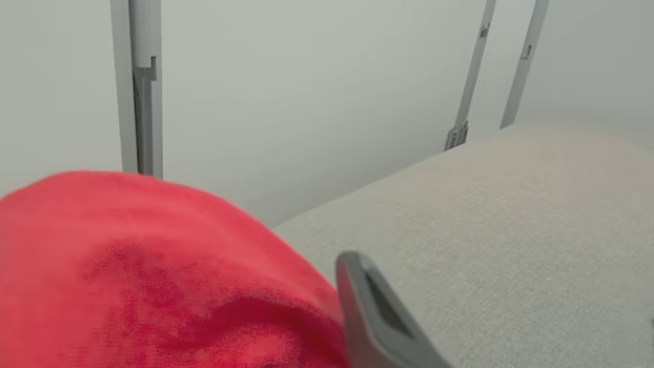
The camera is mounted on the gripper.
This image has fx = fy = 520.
<question>The surface at x=590, y=48 or the surface at x=222, y=119, farther from camera?</question>
<answer>I think the surface at x=590, y=48.</answer>
<question>Which sits closer to the camera, the surface at x=445, y=79 or the surface at x=274, y=177, in this frame?</question>
<answer>It looks like the surface at x=274, y=177 is nearer.</answer>
<question>Estimate the true distance between the surface at x=144, y=101 and the surface at x=274, y=177. Report lengths in inches.</question>
<answer>Around 13.6 inches, point to point.</answer>
<question>Distance from the surface at x=445, y=79 to the surface at x=474, y=90 (inches)?</question>
<answer>Best guess: 7.0 inches.</answer>
<question>So how far away from us is the surface at x=474, y=90 in this picture (inches)?</question>
<answer>Looks like 61.1 inches.</answer>
<question>Which is the closer of the two, the surface at x=338, y=98 or the surface at x=144, y=101?</question>
<answer>It's the surface at x=144, y=101.</answer>
